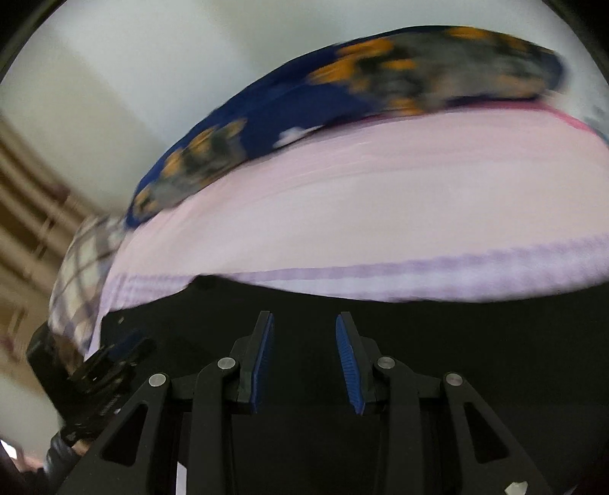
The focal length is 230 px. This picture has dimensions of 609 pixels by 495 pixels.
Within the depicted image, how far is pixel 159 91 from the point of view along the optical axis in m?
0.38

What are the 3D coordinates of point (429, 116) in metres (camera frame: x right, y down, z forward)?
(0.185, -0.210, 0.268)

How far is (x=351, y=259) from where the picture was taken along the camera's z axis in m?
0.22

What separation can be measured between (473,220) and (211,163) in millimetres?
430

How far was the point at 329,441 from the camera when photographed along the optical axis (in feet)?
0.47

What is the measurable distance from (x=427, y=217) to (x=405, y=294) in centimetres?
8.0

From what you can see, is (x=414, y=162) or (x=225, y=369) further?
(x=414, y=162)

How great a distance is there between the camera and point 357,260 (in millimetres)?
219

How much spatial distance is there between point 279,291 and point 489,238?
0.21 metres

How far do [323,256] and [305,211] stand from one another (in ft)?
0.23

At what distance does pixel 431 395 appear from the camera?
63 mm

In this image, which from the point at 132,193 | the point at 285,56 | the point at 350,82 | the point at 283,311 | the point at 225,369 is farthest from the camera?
the point at 132,193

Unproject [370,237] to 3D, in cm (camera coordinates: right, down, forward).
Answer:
(6.4, -2.0, 22.5)

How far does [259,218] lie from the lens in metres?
0.32

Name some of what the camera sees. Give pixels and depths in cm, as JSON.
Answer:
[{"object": "pants", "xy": [457, 343], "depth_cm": 13.8}]

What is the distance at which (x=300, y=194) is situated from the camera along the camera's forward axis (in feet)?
0.99

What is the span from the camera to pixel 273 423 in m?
0.17

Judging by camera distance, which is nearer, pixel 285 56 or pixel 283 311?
pixel 283 311
